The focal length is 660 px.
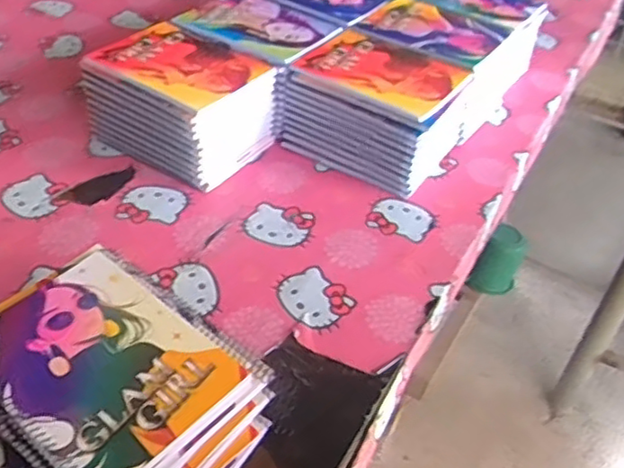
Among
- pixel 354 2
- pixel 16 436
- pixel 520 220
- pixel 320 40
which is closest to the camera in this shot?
pixel 16 436

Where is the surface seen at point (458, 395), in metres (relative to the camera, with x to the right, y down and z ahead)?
(0.376, 0.416, 1.688)

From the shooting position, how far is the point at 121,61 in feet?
2.74

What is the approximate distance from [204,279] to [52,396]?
0.26 m

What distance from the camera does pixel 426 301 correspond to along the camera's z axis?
739 mm

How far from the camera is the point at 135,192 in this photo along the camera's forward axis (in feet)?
2.73

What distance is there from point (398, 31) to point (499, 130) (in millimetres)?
222

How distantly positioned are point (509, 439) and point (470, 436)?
0.13 m

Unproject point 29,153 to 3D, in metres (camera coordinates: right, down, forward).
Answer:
(-0.380, -0.108, 0.879)

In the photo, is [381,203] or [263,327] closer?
[263,327]

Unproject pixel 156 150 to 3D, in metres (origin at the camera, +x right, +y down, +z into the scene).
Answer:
(-0.199, -0.107, 0.840)

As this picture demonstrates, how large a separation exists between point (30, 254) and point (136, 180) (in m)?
0.17

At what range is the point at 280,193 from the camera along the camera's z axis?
2.811 feet

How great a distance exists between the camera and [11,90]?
3.262 ft

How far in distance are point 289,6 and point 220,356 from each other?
0.66 meters

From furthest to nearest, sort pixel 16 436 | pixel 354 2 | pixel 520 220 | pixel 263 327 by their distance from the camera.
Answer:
pixel 520 220, pixel 354 2, pixel 263 327, pixel 16 436

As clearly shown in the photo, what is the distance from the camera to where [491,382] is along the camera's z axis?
179.9 centimetres

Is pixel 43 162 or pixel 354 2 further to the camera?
pixel 354 2

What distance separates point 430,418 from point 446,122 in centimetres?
91.6

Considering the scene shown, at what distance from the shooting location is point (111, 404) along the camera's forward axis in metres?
0.49

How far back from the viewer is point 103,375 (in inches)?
20.18

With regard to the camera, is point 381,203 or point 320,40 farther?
point 320,40

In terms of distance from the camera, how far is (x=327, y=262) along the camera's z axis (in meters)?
0.77
